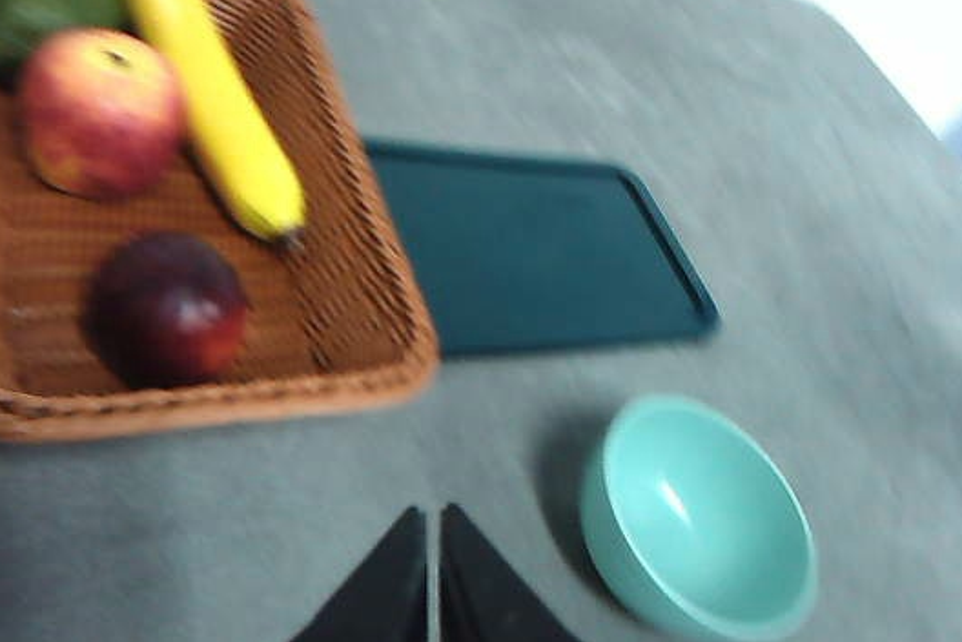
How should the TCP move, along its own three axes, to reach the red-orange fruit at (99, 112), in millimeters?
It's 142 mm to the left, 35 mm up and 255 mm forward in the gripper's frame.
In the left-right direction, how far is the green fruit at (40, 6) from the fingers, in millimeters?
About 181 mm to the left, I think.
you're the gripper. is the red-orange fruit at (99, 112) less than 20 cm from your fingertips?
No.
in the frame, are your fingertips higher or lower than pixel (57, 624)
The fingertips are higher in the frame.
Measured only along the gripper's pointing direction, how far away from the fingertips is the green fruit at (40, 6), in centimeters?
About 30.4 cm along the axis.
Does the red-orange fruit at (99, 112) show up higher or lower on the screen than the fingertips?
The red-orange fruit at (99, 112) is higher in the camera image.
